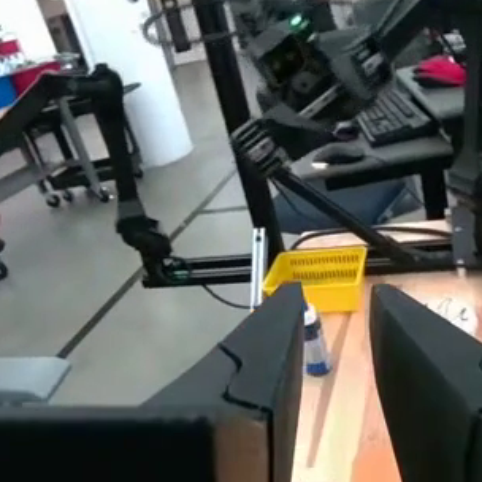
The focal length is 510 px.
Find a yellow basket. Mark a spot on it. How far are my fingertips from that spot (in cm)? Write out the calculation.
Where the fingertips would meet: pixel (338, 304), depth ≈ 10.9 cm
Yellow basket: pixel (328, 270), depth ≈ 83.6 cm
Ahead = object depth − fingertip depth = 83.6 − 10.9 = 72.7 cm
Right of the fingertips ≈ 5.5 cm
Down from the fingertips ≈ 6.8 cm
Total distance = √(ahead² + right² + down²) = √(72.7² + 5.5² + 6.8²) = 73.2 cm
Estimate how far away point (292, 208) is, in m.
1.02
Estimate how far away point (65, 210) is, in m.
4.36
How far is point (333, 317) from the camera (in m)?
0.78
